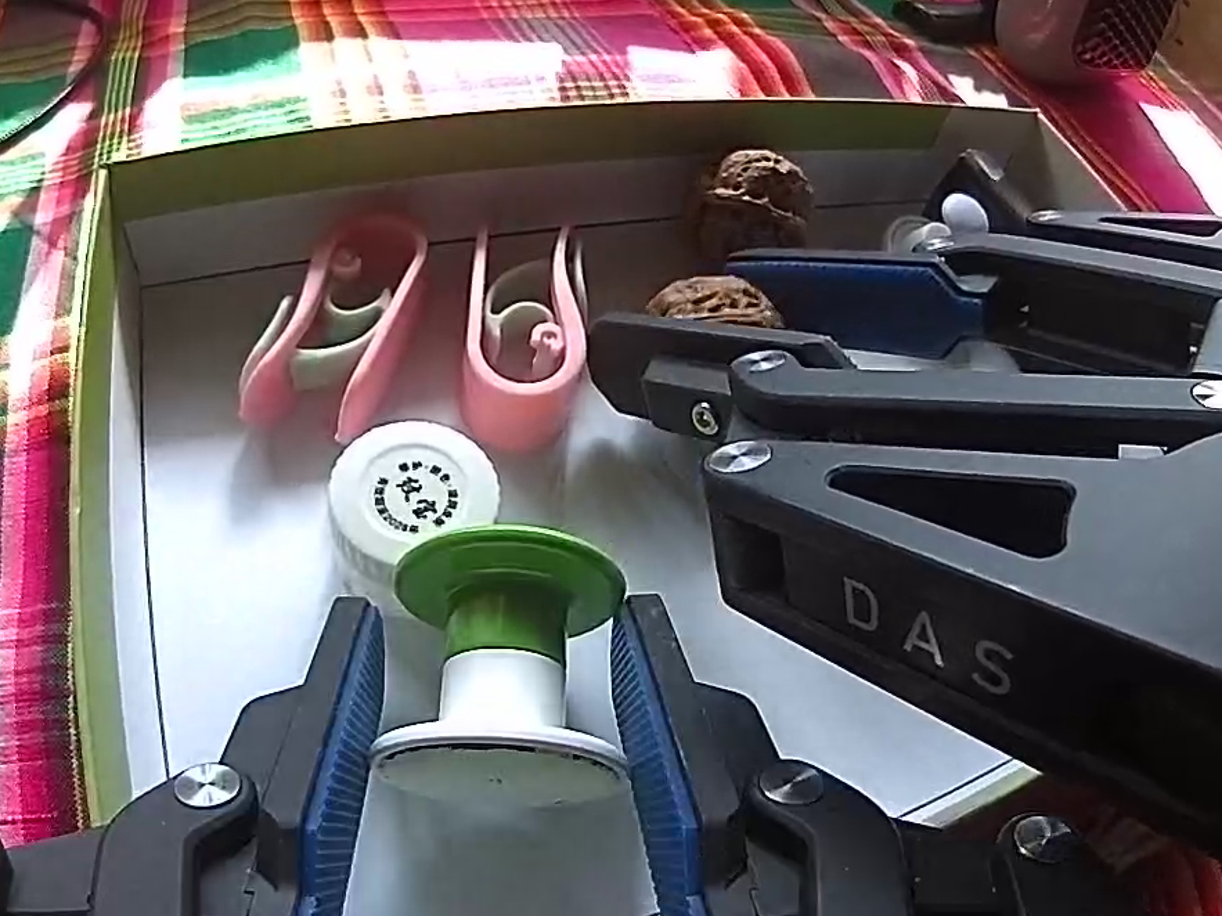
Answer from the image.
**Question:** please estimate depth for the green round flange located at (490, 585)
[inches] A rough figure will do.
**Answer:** 4

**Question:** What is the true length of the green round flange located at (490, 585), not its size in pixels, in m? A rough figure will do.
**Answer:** 0.03

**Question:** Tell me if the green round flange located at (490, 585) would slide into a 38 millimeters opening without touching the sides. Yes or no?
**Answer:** yes

